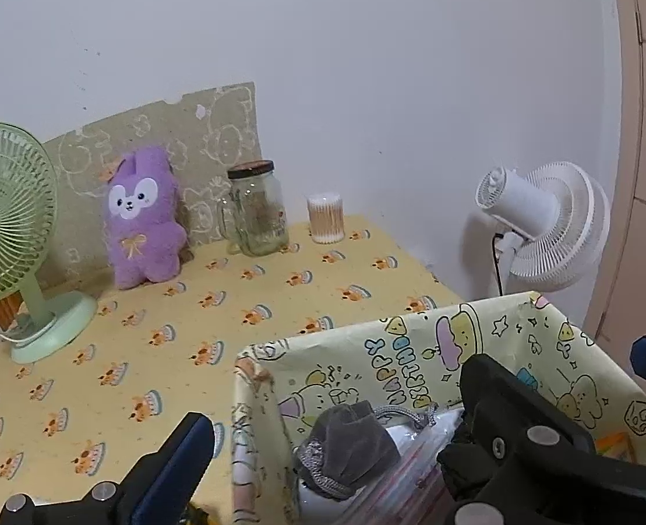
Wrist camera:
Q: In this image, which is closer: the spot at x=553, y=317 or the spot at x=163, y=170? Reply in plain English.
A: In the depth comparison of the spot at x=553, y=317 and the spot at x=163, y=170, the closer one is the spot at x=553, y=317.
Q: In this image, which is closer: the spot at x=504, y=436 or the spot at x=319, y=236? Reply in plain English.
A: In the depth comparison of the spot at x=504, y=436 and the spot at x=319, y=236, the closer one is the spot at x=504, y=436.
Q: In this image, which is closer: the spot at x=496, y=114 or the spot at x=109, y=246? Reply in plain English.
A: In the depth comparison of the spot at x=496, y=114 and the spot at x=109, y=246, the closer one is the spot at x=109, y=246.
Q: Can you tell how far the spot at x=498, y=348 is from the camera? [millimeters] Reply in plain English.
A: The photo places the spot at x=498, y=348 at a depth of 217 millimetres.
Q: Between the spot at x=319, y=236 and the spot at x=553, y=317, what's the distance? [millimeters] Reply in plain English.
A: A string stretched from the spot at x=319, y=236 to the spot at x=553, y=317 would measure 437 millimetres.
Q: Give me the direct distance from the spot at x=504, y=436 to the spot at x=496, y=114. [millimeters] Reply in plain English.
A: The real-world distance between the spot at x=504, y=436 and the spot at x=496, y=114 is approximately 834 millimetres.
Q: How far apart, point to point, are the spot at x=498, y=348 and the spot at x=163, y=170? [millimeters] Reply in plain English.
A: The direct distance between the spot at x=498, y=348 and the spot at x=163, y=170 works out to 539 millimetres.
